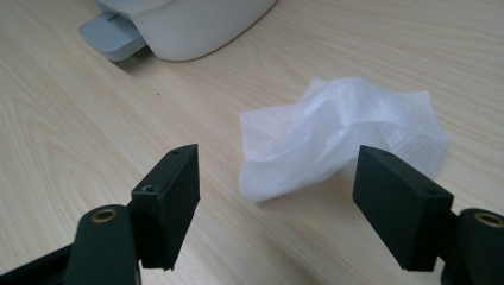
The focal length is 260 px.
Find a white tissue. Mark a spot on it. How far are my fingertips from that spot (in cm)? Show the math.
Where the fingertips would meet: at (272, 157), depth ≈ 11.2 cm
White tissue: at (304, 135), depth ≈ 16.8 cm
Ahead = object depth - fingertip depth = 16.8 - 11.2 = 5.6 cm
Right of the fingertips ≈ 2.6 cm
Down from the fingertips ≈ -1.1 cm
Straight-line distance = sqrt(ahead^2 + right^2 + down^2) = sqrt(5.6^2 + 2.6^2 + (-1.1)^2) = 6.3 cm
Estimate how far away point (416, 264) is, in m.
0.070
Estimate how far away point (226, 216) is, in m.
0.160
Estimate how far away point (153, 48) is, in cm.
22.9
